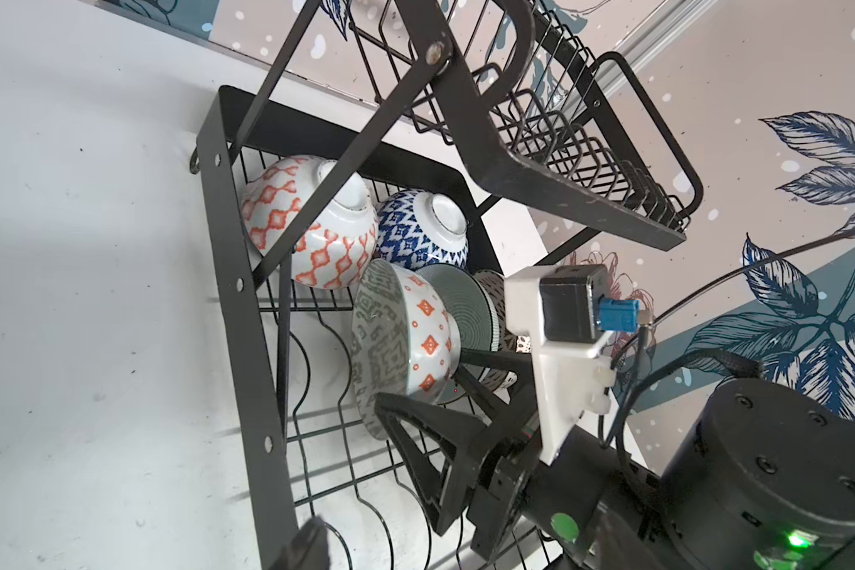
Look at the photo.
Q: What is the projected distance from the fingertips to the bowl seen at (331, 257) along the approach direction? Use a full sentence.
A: The gripper's remaining advance to be level with the bowl seen at (331, 257) is 10 inches.
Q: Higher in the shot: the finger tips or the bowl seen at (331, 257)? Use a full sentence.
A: The bowl seen at (331, 257) is higher in the shot.
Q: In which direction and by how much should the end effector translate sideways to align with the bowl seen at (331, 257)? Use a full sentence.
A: The left-right offset of the bowl seen at (331, 257) with respect to the end effector is 4 inches to the left.
